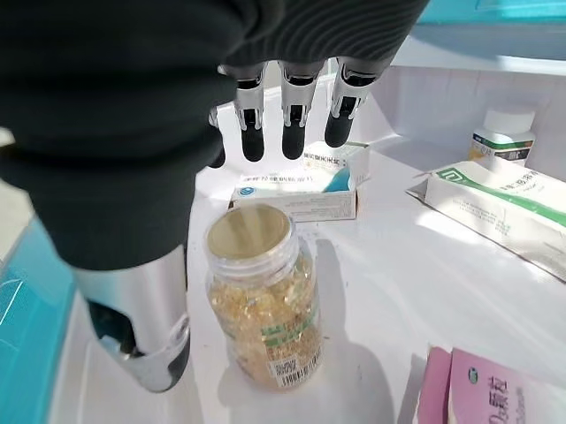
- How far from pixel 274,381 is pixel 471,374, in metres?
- About 0.103 m, straight-line.
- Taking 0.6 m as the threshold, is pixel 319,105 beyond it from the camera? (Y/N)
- N.
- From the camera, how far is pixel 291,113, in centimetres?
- Around 13.6 cm.
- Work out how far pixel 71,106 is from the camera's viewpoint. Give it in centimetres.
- Close to 4.2 cm.
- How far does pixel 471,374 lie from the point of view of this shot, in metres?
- It's 0.134 m away.
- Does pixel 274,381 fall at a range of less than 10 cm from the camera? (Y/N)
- N.
